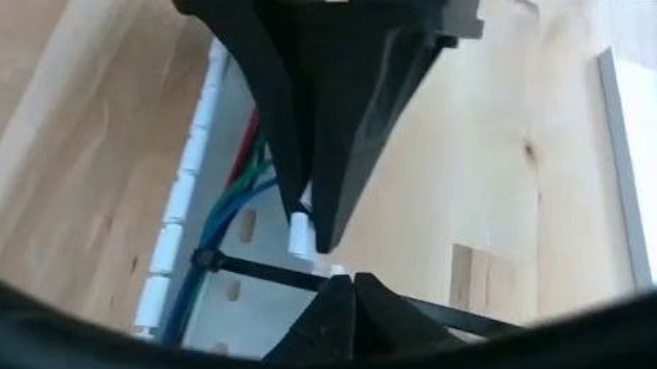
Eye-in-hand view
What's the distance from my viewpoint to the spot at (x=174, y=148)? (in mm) 172
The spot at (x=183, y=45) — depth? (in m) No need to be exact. 0.19
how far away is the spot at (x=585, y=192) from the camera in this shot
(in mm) 234
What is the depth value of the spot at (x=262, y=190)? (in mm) 175
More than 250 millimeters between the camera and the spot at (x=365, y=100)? no
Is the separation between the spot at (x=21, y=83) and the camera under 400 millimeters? yes
